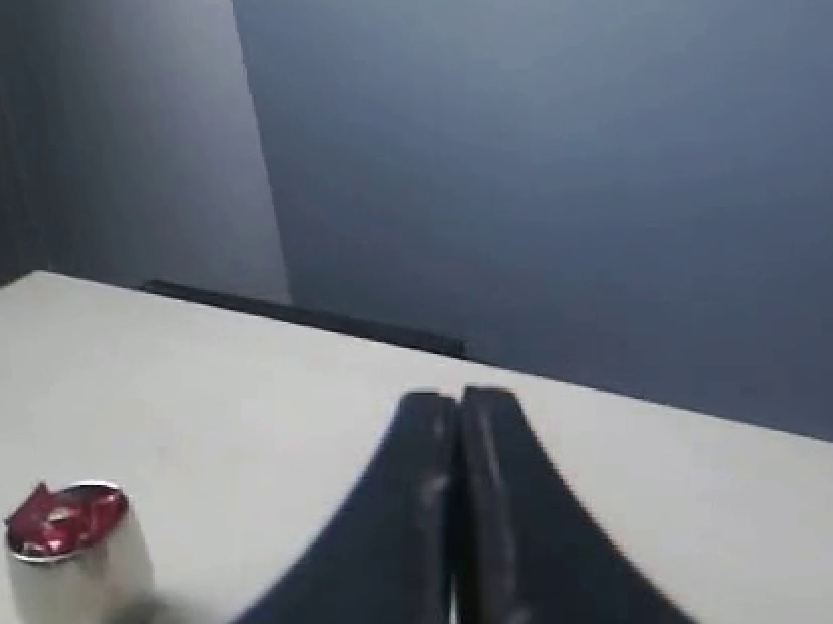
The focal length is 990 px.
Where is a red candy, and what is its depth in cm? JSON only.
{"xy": [53, 524], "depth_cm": 54.8}
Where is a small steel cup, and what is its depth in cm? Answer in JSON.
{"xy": [85, 600], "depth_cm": 53.9}
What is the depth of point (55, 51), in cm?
144.7
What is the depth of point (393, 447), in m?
0.099
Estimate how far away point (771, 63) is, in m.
0.878
